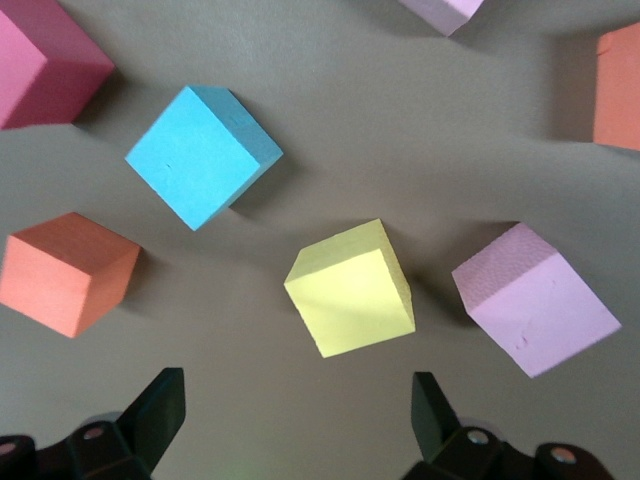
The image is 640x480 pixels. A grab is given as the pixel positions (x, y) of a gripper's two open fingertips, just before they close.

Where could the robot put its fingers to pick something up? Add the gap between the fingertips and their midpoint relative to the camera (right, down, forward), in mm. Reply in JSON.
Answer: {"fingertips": [[160, 109], [256, 204]], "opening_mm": 85, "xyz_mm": [-74, -56, 251]}

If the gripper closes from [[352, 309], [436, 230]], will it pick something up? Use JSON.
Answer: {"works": false, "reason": "finger_hits_object"}

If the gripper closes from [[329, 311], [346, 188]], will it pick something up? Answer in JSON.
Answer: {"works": false, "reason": "finger_hits_object"}

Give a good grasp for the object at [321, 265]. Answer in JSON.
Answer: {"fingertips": [[285, 269], [414, 275]]}

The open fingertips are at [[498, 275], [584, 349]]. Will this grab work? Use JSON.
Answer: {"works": false, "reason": "finger_hits_object"}

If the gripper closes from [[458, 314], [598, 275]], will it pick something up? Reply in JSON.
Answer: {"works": true}

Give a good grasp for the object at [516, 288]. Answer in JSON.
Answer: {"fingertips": [[474, 329], [583, 256]]}

